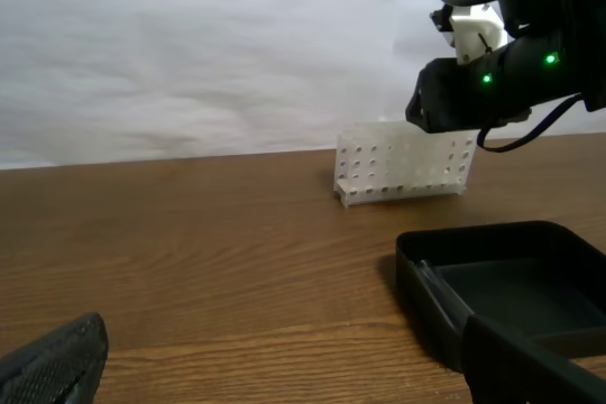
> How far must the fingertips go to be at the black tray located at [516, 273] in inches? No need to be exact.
Approximately 14 in
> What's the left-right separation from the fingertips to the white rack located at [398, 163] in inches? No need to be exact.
Right 5 in
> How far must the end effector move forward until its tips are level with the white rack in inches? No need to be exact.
Approximately 15 in
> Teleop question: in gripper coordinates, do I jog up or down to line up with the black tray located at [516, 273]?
Down
